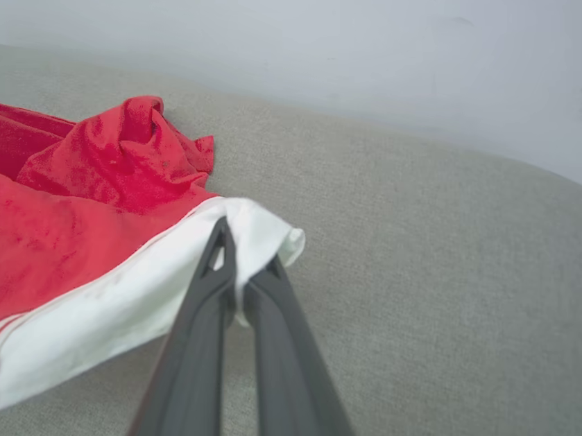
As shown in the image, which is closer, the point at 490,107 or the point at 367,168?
the point at 367,168

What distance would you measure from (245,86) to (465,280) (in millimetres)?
507

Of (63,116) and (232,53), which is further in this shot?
(232,53)

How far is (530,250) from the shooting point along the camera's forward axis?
0.350 meters

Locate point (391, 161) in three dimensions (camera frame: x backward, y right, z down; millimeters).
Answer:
(-399, 111, -64)

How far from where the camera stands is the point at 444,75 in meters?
0.541

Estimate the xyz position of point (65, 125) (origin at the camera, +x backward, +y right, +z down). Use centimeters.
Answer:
(-32.7, -24.2, -10.0)

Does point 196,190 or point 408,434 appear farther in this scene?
point 196,190

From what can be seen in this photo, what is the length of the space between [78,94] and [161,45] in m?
0.265

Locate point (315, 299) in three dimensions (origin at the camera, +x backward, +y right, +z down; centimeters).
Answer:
(-28.9, 1.9, 6.7)

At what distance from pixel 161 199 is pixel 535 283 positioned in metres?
0.343

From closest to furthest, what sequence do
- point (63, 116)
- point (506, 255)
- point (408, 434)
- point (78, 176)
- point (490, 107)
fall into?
point (408, 434) < point (78, 176) < point (506, 255) < point (63, 116) < point (490, 107)

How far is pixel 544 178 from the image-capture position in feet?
1.387

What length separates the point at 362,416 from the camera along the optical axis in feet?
0.819

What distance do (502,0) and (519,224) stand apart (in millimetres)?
293

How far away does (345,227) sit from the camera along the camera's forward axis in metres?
0.333

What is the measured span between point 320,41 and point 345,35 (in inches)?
1.63

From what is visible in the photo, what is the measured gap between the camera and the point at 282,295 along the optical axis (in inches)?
2.95

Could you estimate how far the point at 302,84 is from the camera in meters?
0.614

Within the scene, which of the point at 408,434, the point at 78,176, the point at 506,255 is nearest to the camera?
the point at 408,434

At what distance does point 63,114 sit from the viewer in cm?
38.6

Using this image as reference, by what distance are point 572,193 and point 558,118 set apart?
0.646ft

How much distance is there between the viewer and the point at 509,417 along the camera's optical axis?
0.864 ft
